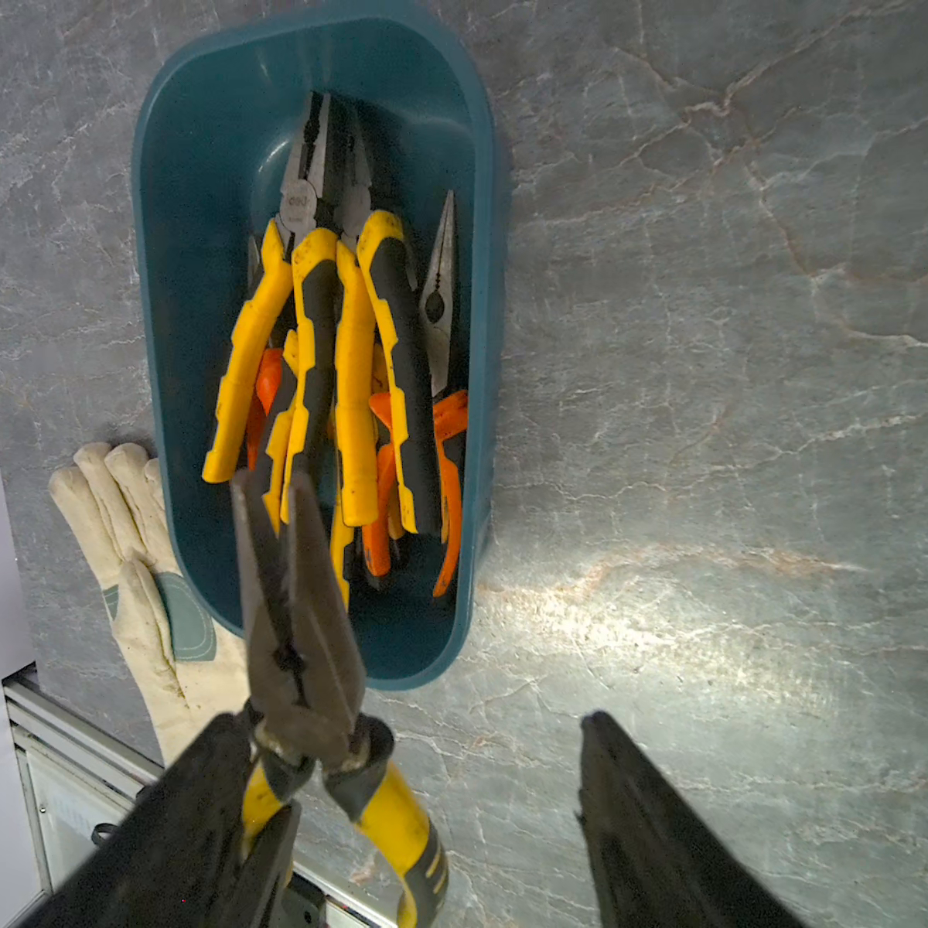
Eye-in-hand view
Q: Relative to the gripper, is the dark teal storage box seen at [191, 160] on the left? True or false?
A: true
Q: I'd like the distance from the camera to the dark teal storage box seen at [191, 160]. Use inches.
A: 9.4 inches
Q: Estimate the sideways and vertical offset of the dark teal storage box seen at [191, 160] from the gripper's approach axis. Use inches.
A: left by 3.9 inches / up by 3.6 inches
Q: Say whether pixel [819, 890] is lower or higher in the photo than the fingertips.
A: lower
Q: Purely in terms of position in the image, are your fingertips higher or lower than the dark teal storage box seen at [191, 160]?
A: lower
